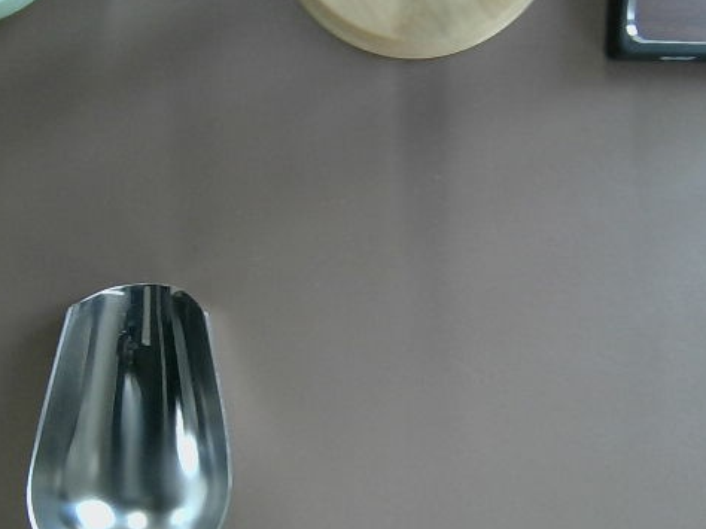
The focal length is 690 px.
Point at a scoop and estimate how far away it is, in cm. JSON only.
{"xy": [128, 477], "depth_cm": 35.3}
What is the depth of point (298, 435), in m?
0.387
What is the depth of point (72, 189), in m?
0.379
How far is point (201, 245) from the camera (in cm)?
38.1
